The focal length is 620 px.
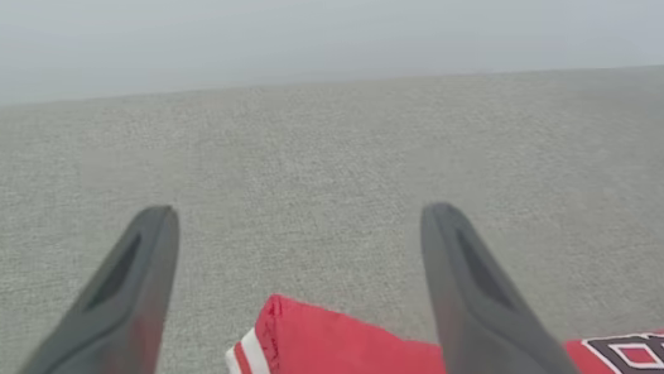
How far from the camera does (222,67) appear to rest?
2.194ft

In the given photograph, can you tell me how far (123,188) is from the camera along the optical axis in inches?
13.89

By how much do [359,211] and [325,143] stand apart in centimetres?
7.5

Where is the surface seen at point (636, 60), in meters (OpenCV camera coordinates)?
(0.405, -0.170, 0.825)

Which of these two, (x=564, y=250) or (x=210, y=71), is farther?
(x=210, y=71)

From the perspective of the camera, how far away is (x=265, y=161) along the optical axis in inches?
15.19

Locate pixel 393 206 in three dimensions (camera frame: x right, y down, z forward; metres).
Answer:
(0.035, 0.011, 0.354)

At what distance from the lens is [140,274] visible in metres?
0.087

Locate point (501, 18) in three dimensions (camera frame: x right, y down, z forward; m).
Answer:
(0.199, -0.199, 0.728)

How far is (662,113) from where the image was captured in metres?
0.480

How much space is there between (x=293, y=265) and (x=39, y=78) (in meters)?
0.446

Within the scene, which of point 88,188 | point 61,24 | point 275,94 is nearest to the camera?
point 88,188

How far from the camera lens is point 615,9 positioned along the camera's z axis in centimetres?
76.8

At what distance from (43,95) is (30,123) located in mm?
234

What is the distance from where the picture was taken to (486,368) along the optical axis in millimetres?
79

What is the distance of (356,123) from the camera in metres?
0.438

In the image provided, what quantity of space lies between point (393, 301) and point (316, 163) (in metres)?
0.120

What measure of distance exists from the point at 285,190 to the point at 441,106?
0.164 m

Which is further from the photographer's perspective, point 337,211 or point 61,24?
point 61,24

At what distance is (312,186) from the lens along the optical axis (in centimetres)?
36.4

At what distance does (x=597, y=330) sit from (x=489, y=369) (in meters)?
0.241

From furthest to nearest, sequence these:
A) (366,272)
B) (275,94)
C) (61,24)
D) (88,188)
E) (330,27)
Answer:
(330,27), (61,24), (275,94), (88,188), (366,272)

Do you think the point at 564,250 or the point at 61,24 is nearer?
the point at 564,250
